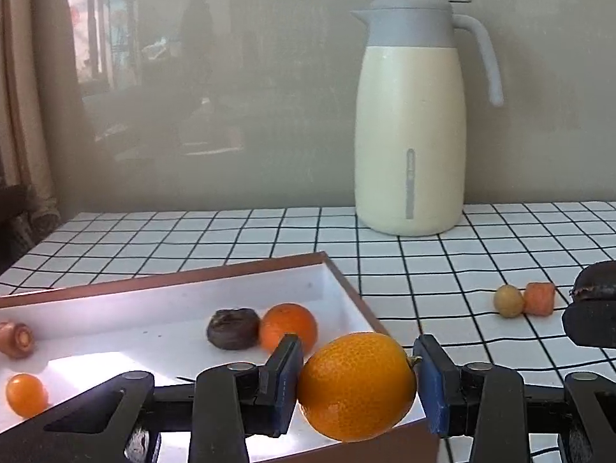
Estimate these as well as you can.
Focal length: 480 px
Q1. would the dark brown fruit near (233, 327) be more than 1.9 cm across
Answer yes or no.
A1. Yes.

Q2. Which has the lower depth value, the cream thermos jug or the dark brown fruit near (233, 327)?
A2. dark brown fruit

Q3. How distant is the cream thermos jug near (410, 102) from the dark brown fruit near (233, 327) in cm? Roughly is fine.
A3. 30

